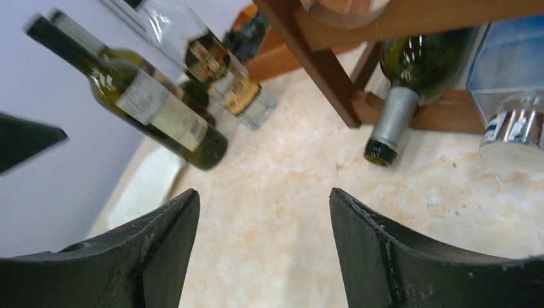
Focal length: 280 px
The axial distance from the jaws to the rack @ (318, 28) is 0.137 meters.
The axial distance from the jaws to the wine bottle @ (176, 30) is 0.254 meters.
Relative to the gripper, the rack @ (318, 28) is on the right.
Relative to the gripper, the wine bottle @ (176, 30) is on the left.
